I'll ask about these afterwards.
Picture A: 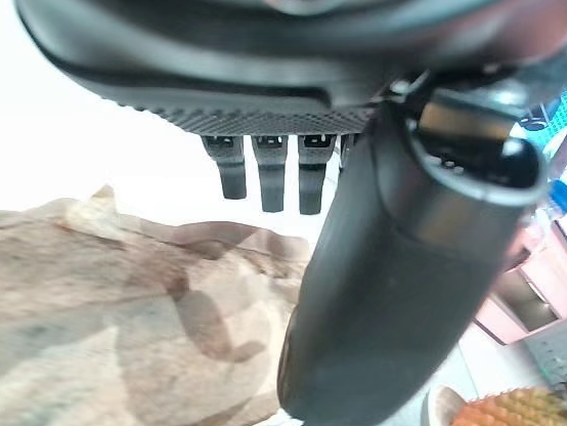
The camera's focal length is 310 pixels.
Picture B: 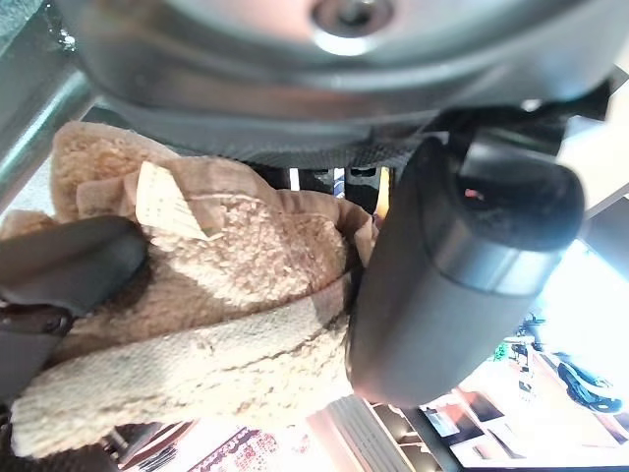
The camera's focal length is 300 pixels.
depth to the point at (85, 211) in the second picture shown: 91 mm
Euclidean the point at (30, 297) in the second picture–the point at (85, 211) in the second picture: 31 mm
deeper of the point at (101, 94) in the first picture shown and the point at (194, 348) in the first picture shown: the point at (194, 348) in the first picture shown
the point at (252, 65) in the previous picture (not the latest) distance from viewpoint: 50 mm
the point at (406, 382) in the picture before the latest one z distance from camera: 69 mm
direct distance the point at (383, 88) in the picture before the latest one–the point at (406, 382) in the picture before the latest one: 62 mm
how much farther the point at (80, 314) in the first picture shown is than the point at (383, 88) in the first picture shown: 82 mm
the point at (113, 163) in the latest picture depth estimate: 95 mm
